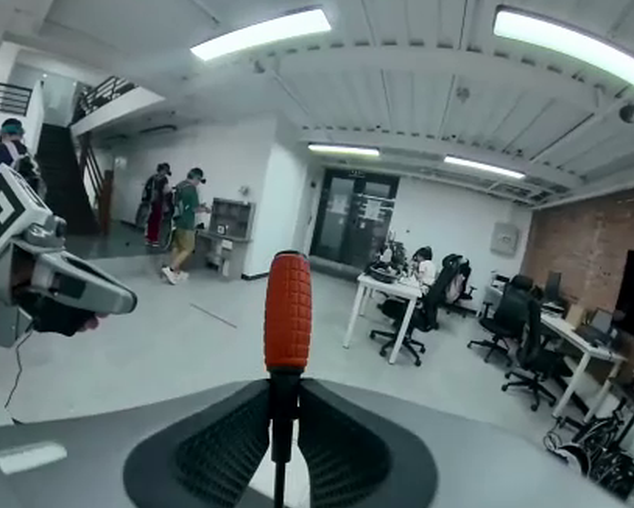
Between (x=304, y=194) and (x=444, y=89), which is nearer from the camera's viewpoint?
(x=444, y=89)

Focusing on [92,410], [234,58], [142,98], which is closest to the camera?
[92,410]

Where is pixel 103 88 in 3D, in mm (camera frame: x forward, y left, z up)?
(3157, 4300, 3574)

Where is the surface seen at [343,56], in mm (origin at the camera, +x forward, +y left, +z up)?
(1944, -302, 1920)

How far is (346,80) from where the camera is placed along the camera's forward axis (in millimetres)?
2365

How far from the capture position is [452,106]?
94.55 inches

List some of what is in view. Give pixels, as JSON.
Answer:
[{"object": "red handle", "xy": [285, 310]}]

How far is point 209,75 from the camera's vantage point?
231.9 cm

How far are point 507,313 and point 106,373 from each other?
13.372 feet

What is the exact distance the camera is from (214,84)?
2.384 metres

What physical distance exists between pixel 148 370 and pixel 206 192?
3171 millimetres

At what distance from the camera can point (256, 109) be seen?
327.8 cm

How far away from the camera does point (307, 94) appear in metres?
2.778

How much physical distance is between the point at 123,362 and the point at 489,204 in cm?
598.9

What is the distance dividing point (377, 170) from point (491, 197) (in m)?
2.401

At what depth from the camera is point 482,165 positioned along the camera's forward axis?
290.4 centimetres

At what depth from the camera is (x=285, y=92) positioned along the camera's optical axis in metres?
2.755

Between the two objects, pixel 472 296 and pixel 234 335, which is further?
pixel 472 296
